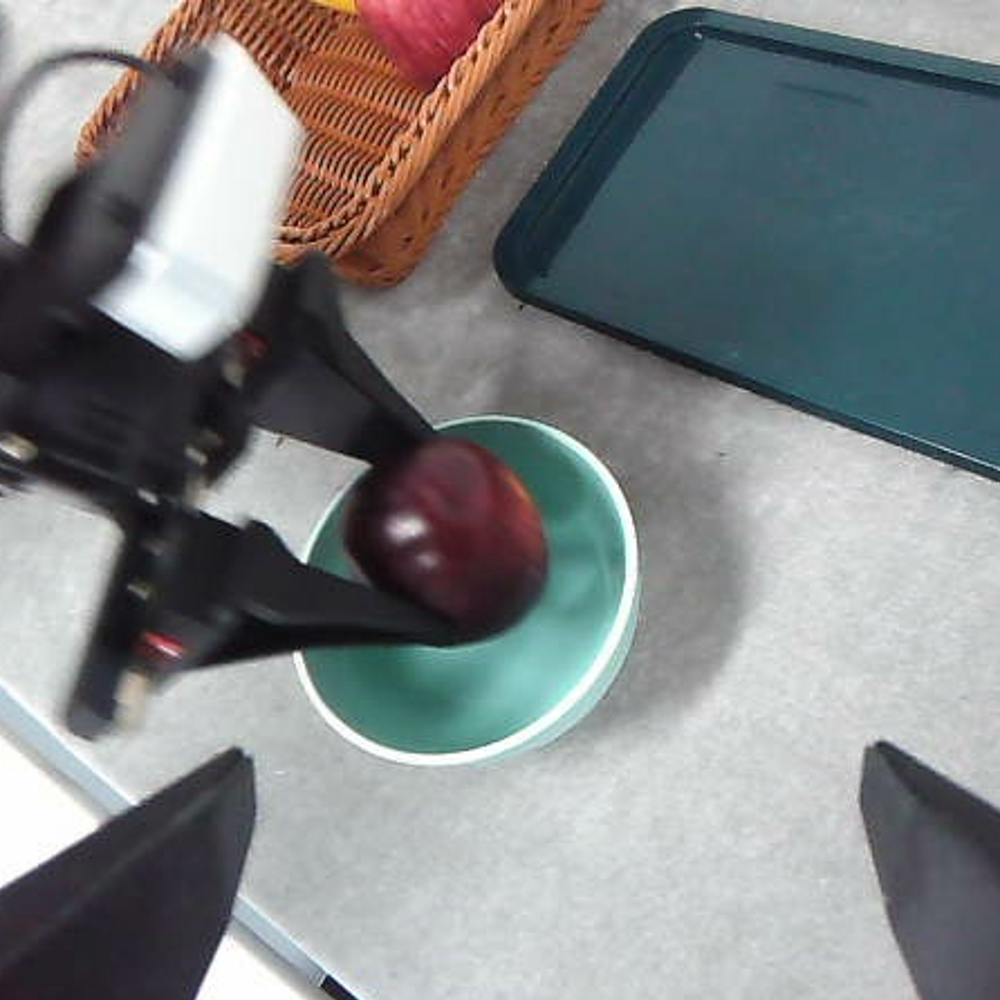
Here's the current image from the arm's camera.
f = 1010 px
- Which half of the picture would contain the part of the dark teal tray near (900, 225), right or left, after a flip that keeps the top and bottom edges where they are?
- Left.
- If the image is split into two equal columns numbered 0 and 1 from the right, which holds the dark teal tray near (900, 225), column 1 or column 0?
- Column 0.
